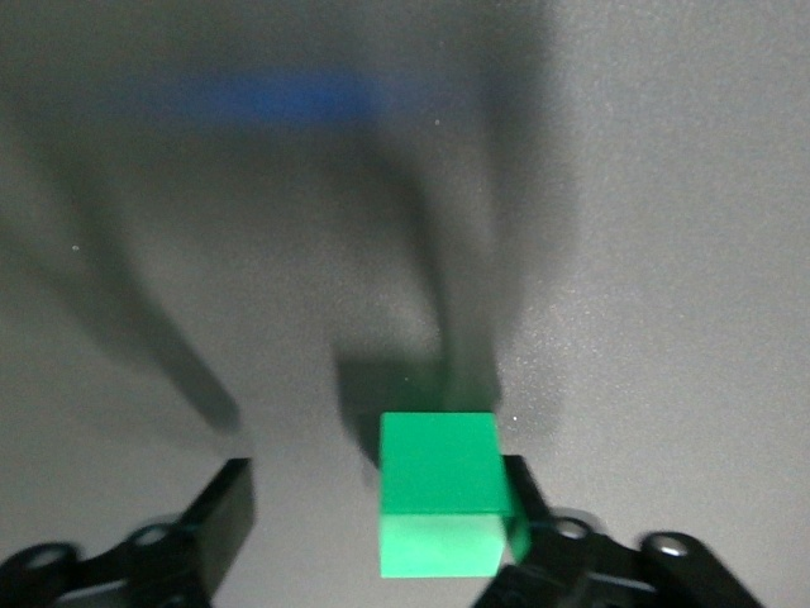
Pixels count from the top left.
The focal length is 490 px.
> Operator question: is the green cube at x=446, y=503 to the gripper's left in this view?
No.
